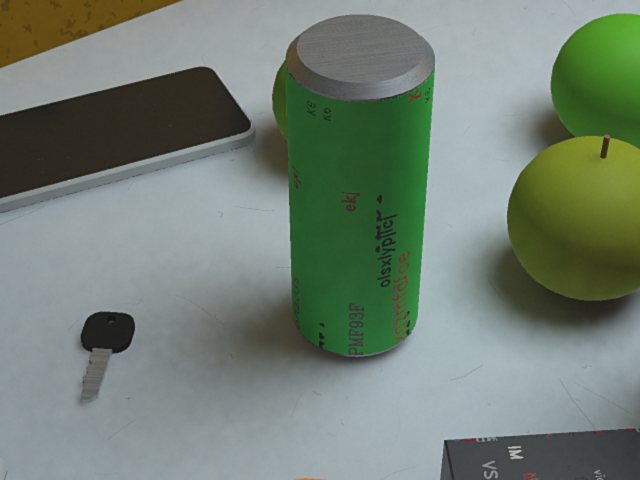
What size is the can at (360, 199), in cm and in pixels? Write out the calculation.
Physical size ~ 13.8 cm
Edges: (360, 14), (360, 356)
Apparent size = 356 - 14 = 342 px
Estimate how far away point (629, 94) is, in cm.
54.8
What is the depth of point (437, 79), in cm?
64.3
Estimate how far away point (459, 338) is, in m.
0.50
